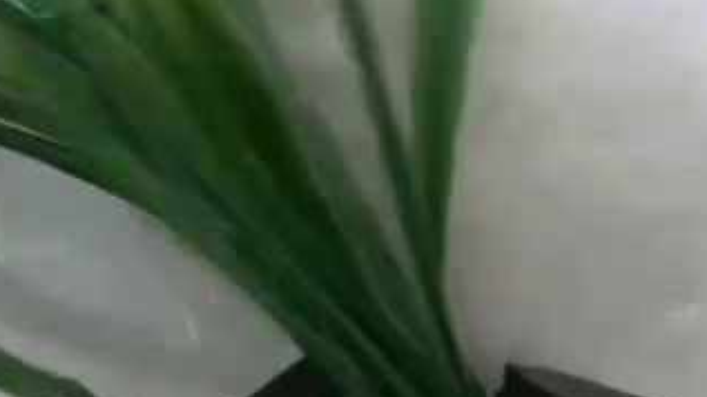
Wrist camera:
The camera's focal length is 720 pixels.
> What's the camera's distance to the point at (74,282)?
11.9 centimeters
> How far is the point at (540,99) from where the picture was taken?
9.6 centimeters
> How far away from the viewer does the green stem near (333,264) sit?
10.7 centimeters
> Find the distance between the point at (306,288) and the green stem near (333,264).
0.6 centimeters
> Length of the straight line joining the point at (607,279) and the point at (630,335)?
1.0 centimeters
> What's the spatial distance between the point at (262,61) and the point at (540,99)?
3.8 centimeters
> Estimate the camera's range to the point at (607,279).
10.4 centimeters
